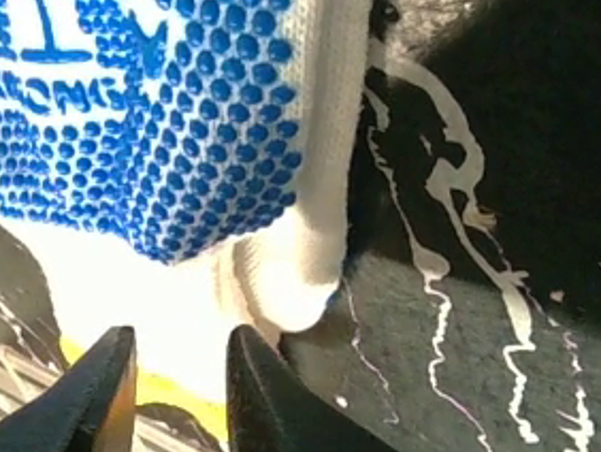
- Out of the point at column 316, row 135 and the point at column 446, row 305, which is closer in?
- the point at column 316, row 135
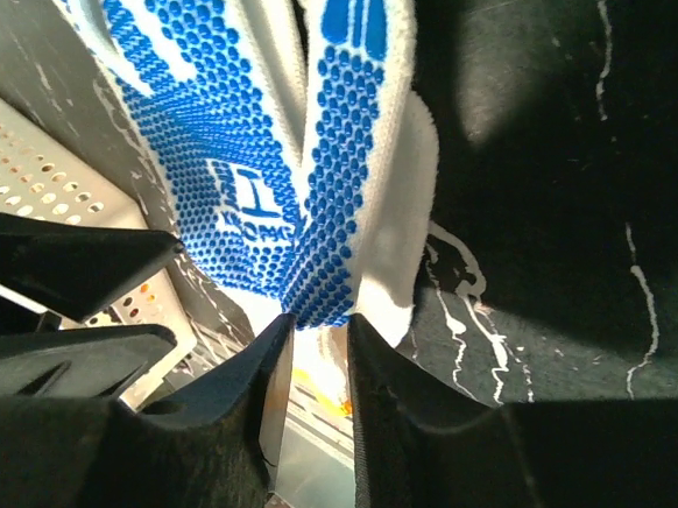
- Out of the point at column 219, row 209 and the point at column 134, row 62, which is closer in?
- the point at column 134, row 62
